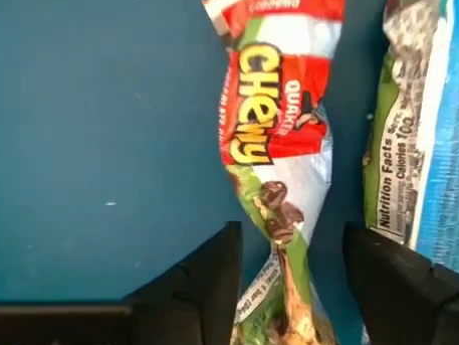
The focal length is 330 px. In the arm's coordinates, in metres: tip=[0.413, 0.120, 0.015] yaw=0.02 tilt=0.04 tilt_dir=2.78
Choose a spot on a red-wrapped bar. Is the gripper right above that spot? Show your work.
Red-wrapped bar: pixel (276, 147)
Spot straight below the gripper: (294, 233)
Offset right in the image ≈ -0.006 m
Offset up in the image ≈ 0.033 m
Image right, in the arm's axes = (cos(yaw), sin(yaw)) = (cos(0.02), sin(0.02)) = (1.000, 0.020)
Image up, in the arm's axes = (-sin(yaw), cos(yaw)) = (-0.020, 1.000)
Move = offset right × image right + offset up × image up = -0.006 × (1.000, 0.020) + 0.033 × (-0.020, 1.000) = (-0.007, 0.033) m
Goal = tip + move = (0.413, 0.120) + (-0.007, 0.033) = (0.406, 0.153) m
Distance to move = √((-0.007)² + 0.033²) = 0.034 m
Lined up (within 0.02 m)? 0.034 ≥ 0.02, so no
